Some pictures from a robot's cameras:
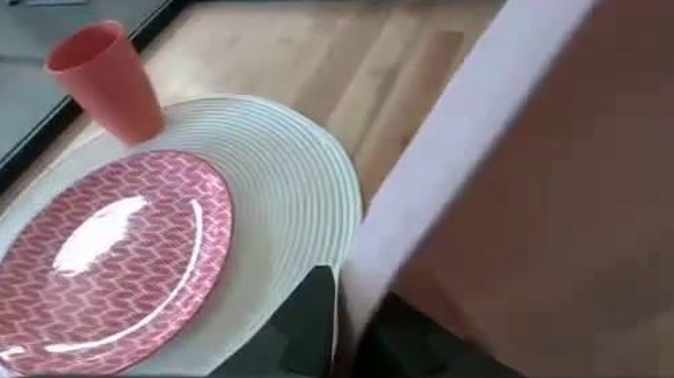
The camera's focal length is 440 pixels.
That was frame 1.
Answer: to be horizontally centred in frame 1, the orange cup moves right.
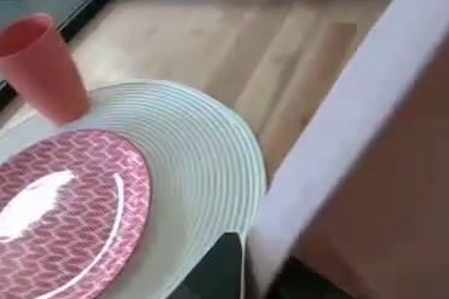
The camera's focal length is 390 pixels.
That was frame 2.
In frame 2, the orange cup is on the left.
